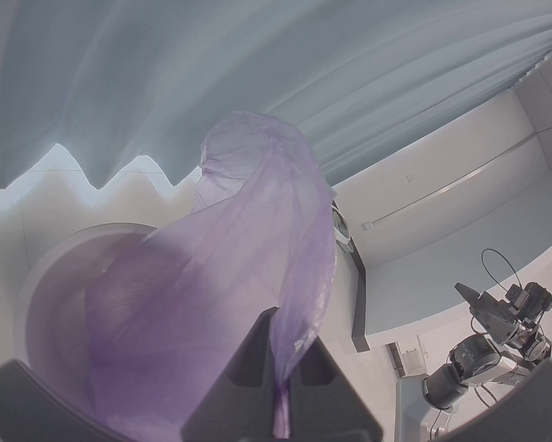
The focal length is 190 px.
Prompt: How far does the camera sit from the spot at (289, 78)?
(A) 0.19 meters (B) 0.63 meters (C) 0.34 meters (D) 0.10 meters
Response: C

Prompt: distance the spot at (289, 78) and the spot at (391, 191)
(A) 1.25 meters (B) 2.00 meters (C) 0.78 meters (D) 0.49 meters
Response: B

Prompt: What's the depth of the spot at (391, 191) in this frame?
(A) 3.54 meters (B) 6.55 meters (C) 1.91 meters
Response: C

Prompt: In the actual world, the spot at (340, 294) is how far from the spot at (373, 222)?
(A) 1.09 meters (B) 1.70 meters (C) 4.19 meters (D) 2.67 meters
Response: A

